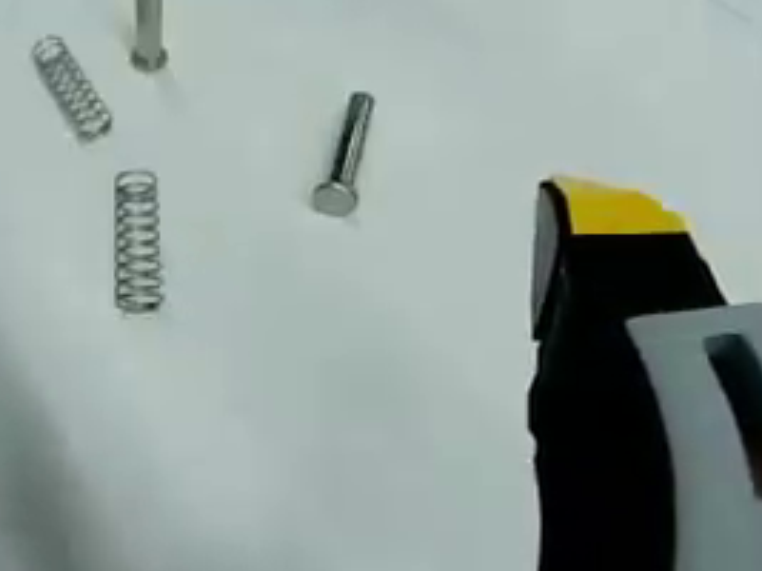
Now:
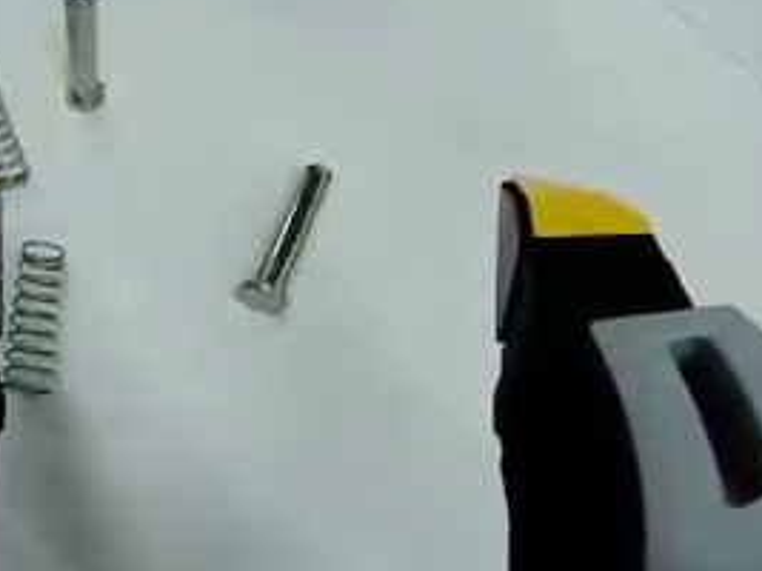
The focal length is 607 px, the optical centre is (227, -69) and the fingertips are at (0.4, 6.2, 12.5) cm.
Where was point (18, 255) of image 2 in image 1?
[113, 187]
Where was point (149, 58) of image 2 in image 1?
[199, 27]
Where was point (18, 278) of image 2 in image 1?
[114, 209]
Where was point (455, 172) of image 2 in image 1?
[481, 109]
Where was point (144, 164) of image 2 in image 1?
[210, 107]
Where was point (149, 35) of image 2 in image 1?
[196, 10]
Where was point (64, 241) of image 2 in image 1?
[154, 170]
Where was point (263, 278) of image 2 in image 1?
[335, 179]
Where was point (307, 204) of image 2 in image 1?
[358, 123]
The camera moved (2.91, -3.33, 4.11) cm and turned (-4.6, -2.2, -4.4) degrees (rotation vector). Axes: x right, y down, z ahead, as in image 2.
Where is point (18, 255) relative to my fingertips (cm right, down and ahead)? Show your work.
In image 1: (113, 187)
Lens distortion: too large to triangulate
Estimated depth ≈ 17.5 cm
Right of the camera ≈ -7.0 cm
Down from the camera ≈ 10.9 cm
Offset = (right, down, depth) - fingertips = (-7.0, 10.9, 17.5) - (0.4, 6.2, 12.5) = (-7.4, 4.7, 5.0) cm
Between the fingers? no
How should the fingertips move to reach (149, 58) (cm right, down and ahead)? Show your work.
In image 1: (199, 27)
Lens distortion: small
Corrected for the turn = (199, 27) rotated by (4.6, 2.2, 4.4) degrees = (217, -24)
Shift in y = -24 - 58 = -82 px
Pixels from centre = -24 - (-69) = 45 px
Depth = (focal length * move down - pixels from centre * move ahead) / shift = (607 * (-3.33) - 45 * 4.11) / (-82) = (-2021.31 - 184.95) / (-82) = -2206.26 / (-82) = 26.9 cm
Right of the camera = (x - centre x) * depth / focal length = (149 - 227) * 26.9 / 607 = -3.5 cm
Down from the camera = (y - centre y) * depth / focal length = (58 - (-69)) * 26.9 / 607 = 5.6 cm
Offset = (right, down, depth) - fingertips = (-3.5, 5.6, 26.9) - (0.4, 6.2, 12.5) = (-3.9, -0.6, 14.4) cm
Between the fingers? no
